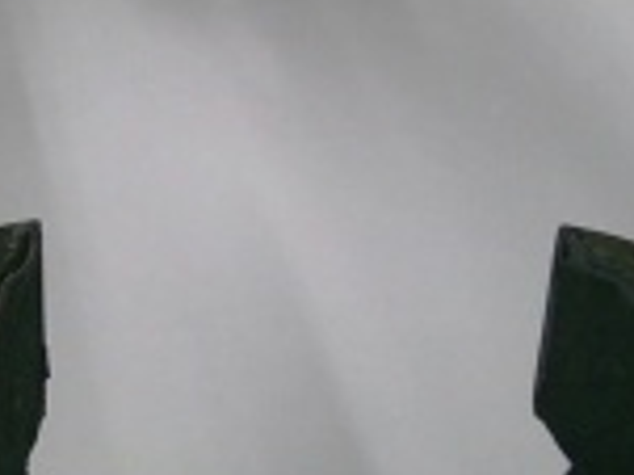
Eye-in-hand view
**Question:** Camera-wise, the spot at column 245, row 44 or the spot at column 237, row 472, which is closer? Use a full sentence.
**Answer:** Of the spot at column 245, row 44 and the spot at column 237, row 472, nearest the camera position is the spot at column 237, row 472.

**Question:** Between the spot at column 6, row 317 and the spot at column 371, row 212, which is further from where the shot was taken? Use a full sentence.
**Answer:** Between the spot at column 6, row 317 and the spot at column 371, row 212, the one that lies farther from the camera is the spot at column 371, row 212.

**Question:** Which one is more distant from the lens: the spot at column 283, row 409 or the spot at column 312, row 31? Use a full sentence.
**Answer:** Of the pair the spot at column 283, row 409 and the spot at column 312, row 31, the one farther out is the spot at column 312, row 31.

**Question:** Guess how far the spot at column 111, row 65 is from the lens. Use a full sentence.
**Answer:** The camera sees the spot at column 111, row 65 at a depth of 26.2 cm.

